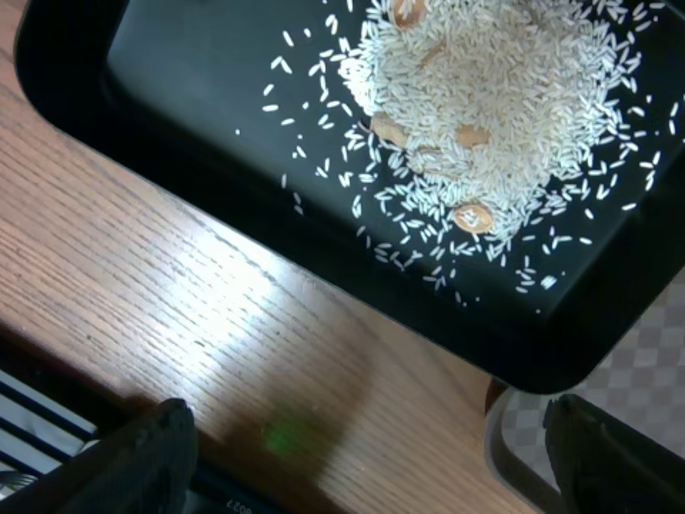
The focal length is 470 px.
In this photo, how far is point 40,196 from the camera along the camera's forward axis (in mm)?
235

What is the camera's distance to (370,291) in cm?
21.1

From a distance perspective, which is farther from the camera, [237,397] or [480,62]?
[237,397]

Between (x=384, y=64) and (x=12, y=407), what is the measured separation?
0.256 metres

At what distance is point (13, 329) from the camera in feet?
0.849

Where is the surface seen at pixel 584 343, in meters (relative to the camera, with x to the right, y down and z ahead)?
(0.117, 0.042, 0.218)

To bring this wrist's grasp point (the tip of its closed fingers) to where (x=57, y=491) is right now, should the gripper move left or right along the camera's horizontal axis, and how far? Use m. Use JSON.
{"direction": "left", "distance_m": 0.040}

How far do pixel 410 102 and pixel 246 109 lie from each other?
0.247 ft

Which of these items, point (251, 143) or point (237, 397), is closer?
point (251, 143)

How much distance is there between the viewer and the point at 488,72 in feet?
0.664

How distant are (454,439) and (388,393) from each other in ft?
0.167

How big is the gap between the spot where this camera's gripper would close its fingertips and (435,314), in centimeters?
14.2

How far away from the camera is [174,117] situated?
0.715ft

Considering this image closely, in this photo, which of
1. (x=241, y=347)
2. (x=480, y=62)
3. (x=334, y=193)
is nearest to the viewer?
(x=480, y=62)

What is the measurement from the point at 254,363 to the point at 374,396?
0.231 ft

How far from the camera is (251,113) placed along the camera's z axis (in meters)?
0.216

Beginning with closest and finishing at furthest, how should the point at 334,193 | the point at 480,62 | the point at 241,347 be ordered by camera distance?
the point at 480,62
the point at 334,193
the point at 241,347

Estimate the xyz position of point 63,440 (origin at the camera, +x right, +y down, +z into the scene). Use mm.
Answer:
(-148, 97, 252)

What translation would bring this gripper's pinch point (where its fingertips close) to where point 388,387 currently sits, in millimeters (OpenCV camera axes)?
(22, 40, 168)

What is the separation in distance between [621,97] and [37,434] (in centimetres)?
33.8

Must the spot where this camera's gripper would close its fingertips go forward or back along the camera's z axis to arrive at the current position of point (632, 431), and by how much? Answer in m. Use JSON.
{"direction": "back", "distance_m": 0.023}

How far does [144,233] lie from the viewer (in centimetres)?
23.9

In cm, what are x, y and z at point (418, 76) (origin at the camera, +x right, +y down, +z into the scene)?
(3.4, -8.1, 20.5)

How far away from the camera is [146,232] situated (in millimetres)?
239

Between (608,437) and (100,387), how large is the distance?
27.0cm

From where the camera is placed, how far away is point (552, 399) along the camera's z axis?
256mm

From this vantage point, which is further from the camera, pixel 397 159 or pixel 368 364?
pixel 368 364
